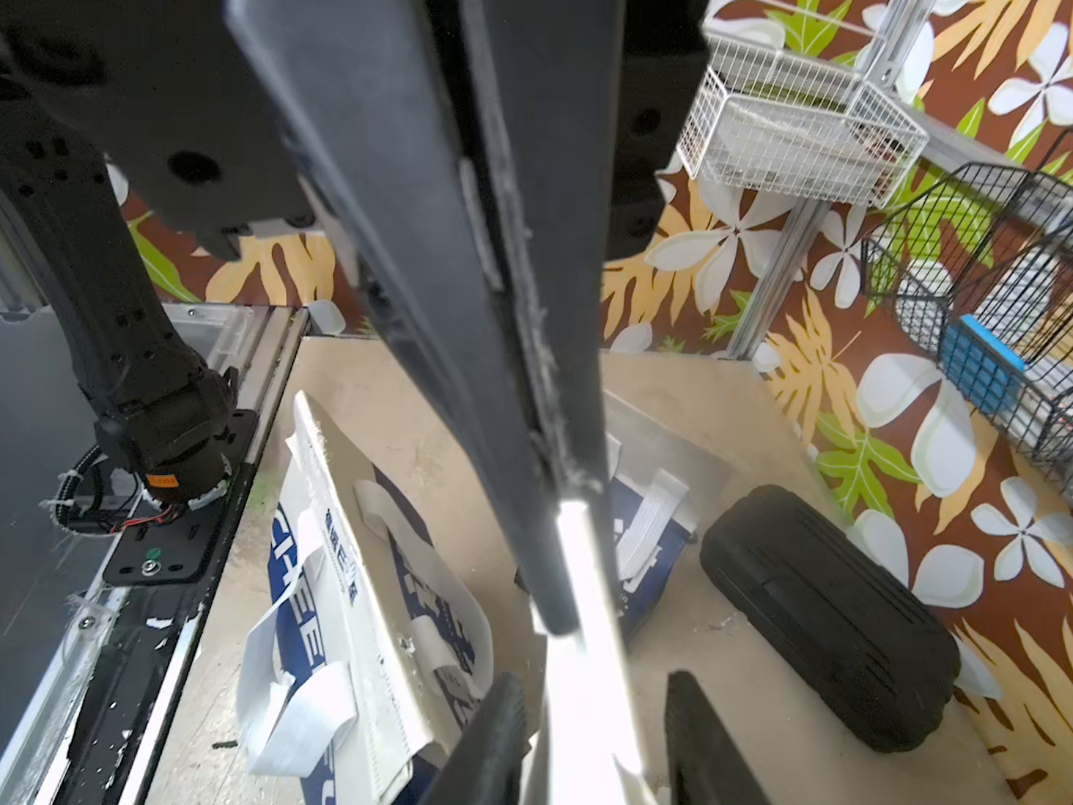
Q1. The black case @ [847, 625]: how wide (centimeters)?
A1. ~14.3 cm

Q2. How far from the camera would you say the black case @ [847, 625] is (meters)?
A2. ~0.474 m

